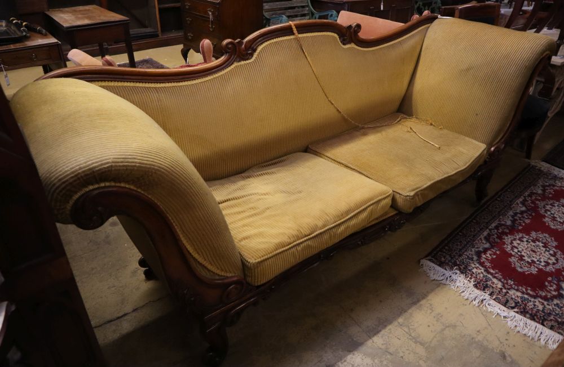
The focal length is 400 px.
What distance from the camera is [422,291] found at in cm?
158

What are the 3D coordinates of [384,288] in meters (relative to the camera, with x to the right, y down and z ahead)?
(0.41, 0.42, 1.59)

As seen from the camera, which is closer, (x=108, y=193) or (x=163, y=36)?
(x=108, y=193)

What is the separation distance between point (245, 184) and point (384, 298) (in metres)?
0.69

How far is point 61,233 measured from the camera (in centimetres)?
187

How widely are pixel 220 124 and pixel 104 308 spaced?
0.80 metres

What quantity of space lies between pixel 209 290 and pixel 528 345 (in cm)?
112

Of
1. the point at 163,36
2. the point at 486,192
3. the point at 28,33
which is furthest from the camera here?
the point at 163,36

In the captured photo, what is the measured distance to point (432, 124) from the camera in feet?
6.68

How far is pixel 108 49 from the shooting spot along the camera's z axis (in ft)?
13.0

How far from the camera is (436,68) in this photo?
79.4 inches

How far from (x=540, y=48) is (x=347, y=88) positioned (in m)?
0.84

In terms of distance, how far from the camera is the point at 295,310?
1483 millimetres

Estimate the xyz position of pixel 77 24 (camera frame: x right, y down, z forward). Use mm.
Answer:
(-1500, -1169, 2947)

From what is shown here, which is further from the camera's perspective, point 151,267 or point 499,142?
point 499,142

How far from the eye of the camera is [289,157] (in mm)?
1688

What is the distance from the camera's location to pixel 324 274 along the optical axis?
1.64 metres

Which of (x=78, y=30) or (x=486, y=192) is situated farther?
(x=78, y=30)

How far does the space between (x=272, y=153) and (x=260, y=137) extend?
102 millimetres

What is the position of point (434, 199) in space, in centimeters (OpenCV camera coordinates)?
(64, 7, 167)

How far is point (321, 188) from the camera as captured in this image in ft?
4.71

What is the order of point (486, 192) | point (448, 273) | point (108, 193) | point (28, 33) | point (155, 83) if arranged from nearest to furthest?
point (108, 193) < point (155, 83) < point (448, 273) < point (486, 192) < point (28, 33)

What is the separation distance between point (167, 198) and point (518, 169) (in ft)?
7.58
